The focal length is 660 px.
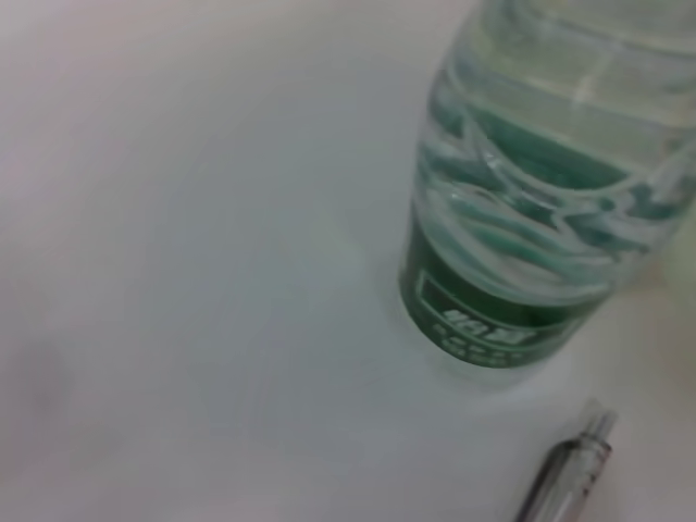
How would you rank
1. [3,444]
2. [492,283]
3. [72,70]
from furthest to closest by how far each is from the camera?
[72,70], [3,444], [492,283]

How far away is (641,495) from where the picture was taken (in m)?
0.209

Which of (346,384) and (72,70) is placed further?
(72,70)

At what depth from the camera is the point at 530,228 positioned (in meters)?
0.138

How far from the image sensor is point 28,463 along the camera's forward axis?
8.31 inches

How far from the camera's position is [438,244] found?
6.19 inches

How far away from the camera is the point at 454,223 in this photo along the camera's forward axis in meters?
0.148

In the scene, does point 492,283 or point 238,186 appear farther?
point 238,186

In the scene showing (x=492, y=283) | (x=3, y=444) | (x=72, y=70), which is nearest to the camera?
(x=492, y=283)

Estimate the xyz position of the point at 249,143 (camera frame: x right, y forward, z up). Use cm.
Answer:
(-4.2, 26.0, 4.7)

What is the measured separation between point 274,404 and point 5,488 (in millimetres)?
87

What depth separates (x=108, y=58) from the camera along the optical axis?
277 millimetres

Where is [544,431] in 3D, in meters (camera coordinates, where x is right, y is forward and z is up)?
(0.062, 0.217, -0.055)

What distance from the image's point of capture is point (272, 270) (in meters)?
0.239

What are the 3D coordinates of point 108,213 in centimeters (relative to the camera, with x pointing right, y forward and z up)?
(-9.2, 24.7, 1.8)

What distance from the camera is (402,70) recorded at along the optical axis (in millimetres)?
274

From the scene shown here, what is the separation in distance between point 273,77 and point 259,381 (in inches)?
5.00

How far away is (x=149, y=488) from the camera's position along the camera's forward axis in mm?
208

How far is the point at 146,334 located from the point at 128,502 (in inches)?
2.15

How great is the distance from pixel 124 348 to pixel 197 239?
4.6cm

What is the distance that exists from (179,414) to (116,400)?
22 millimetres

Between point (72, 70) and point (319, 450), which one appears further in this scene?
point (72, 70)

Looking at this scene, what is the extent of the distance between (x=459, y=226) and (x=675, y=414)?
125mm
